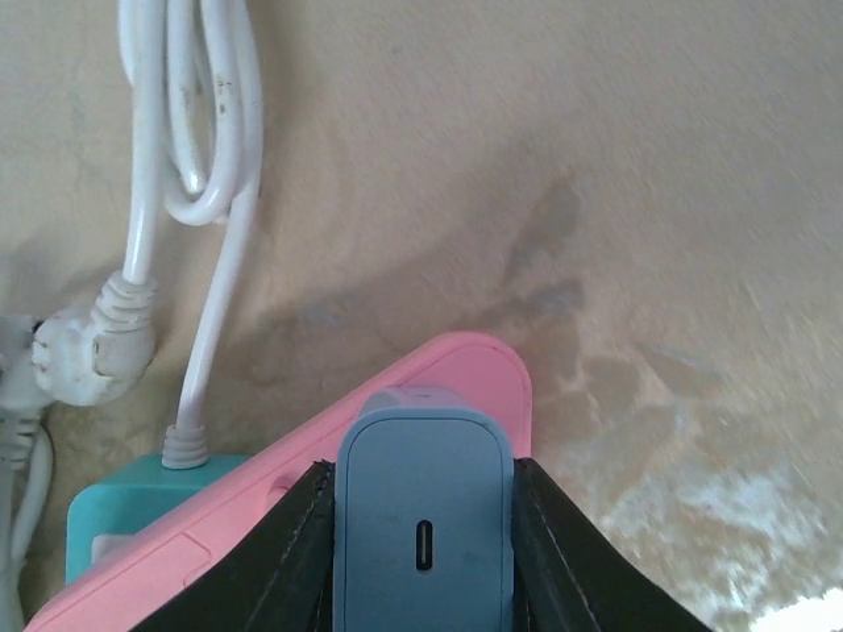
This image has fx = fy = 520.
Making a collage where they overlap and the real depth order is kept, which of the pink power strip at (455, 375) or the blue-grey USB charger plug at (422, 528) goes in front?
The blue-grey USB charger plug.
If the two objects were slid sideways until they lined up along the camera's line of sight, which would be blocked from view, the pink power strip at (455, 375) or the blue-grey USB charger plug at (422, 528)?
The pink power strip.
